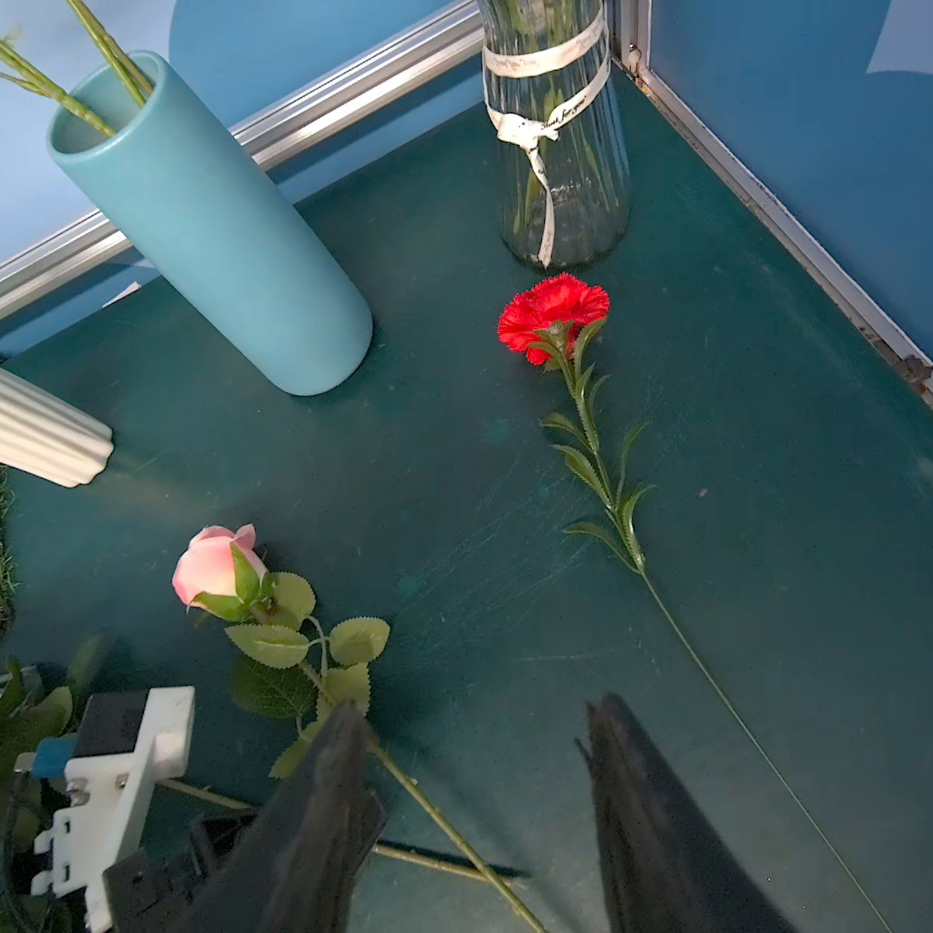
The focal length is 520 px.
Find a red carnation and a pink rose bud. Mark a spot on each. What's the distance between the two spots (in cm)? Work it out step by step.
Red carnation: at (562, 302), depth ≈ 34.5 cm
Pink rose bud: at (204, 568), depth ≈ 34.6 cm
Offset across the image ≈ 28.8 cm
Depth offset = 34.6 - 34.5 = 0.1 cm
Total distance = sqrt(offset across the image^2 + depth offset^2) = sqrt(28.8^2 + 0.1^2) = 28.8 cm
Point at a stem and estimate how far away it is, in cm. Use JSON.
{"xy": [396, 772], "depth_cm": 30.4}
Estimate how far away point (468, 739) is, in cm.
30.6
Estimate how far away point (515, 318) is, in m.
0.351
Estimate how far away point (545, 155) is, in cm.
32.5
